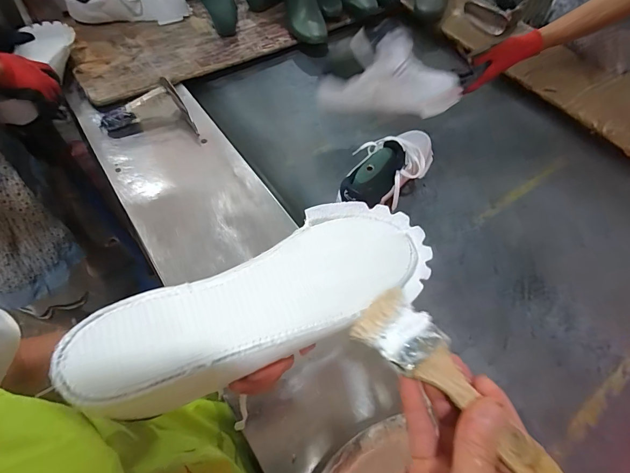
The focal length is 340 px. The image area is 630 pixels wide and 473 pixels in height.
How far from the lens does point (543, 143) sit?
0.817 metres

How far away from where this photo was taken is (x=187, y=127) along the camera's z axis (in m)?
0.751

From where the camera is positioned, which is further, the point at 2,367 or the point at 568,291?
the point at 568,291

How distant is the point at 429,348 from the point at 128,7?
1077 mm

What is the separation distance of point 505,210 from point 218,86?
715mm

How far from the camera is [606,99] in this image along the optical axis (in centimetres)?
83.8

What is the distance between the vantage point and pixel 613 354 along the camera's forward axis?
559 mm

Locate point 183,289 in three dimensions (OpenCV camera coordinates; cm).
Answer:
(-10.2, 4.1, 26.5)

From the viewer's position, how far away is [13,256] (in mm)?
653

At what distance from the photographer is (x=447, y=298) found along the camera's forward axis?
59.4cm

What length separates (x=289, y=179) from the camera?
760 mm

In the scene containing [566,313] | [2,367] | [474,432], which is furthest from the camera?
[566,313]

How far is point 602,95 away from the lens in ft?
2.782

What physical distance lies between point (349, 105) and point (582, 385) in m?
0.617

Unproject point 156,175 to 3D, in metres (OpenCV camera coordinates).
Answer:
(-0.310, -0.119, 0.670)

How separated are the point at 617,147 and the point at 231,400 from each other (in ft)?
3.163

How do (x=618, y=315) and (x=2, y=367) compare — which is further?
(x=618, y=315)

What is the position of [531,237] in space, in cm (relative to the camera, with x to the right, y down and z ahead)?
(41.6, 0.2, 65.8)

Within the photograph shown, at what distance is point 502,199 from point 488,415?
2.079 feet

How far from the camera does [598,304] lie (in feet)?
1.960

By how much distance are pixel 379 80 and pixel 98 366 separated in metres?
0.624

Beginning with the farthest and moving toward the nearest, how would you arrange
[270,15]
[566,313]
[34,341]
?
[270,15]
[566,313]
[34,341]

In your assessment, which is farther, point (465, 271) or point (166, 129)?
point (166, 129)
